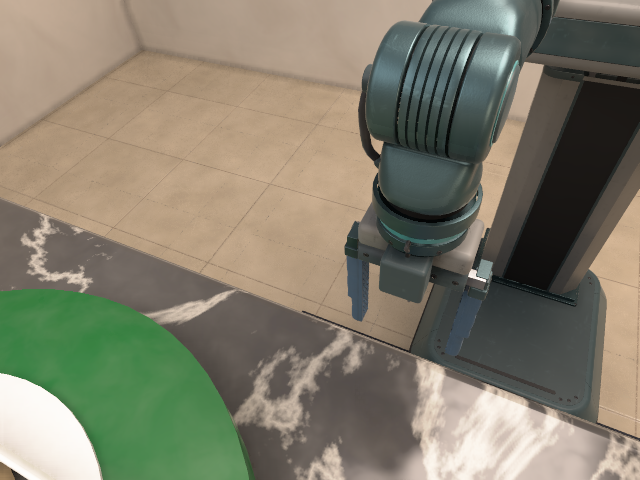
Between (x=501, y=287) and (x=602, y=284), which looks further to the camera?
(x=602, y=284)

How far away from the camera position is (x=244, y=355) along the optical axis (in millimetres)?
501

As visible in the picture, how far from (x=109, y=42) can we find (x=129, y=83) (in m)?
0.32

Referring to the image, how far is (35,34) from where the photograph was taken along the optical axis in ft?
7.85

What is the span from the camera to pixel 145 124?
2.45 m

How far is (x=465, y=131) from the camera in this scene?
0.693ft

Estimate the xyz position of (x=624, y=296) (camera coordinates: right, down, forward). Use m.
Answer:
(1.056, 0.196, 1.546)

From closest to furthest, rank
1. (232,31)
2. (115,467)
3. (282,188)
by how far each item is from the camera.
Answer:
(115,467) < (282,188) < (232,31)

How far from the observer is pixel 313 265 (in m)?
1.72

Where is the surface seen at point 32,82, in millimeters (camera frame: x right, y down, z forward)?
(-1581, -866, 2452)

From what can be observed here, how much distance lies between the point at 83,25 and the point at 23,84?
20.39 inches

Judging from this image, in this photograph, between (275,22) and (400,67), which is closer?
(400,67)

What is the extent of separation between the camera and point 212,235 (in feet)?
6.11

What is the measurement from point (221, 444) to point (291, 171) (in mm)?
1787

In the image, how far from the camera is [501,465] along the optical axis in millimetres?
411

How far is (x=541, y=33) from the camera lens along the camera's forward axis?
0.934ft

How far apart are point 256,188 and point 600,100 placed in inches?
57.17

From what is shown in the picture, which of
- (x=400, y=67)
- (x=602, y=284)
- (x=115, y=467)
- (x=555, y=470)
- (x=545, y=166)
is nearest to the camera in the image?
(x=400, y=67)

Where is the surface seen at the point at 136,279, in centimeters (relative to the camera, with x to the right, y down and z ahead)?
(-24.0, 5.2, 58.3)

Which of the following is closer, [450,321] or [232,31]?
[450,321]

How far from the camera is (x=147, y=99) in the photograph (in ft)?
8.60

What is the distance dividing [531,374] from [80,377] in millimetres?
1048

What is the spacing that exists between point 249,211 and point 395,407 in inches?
61.73
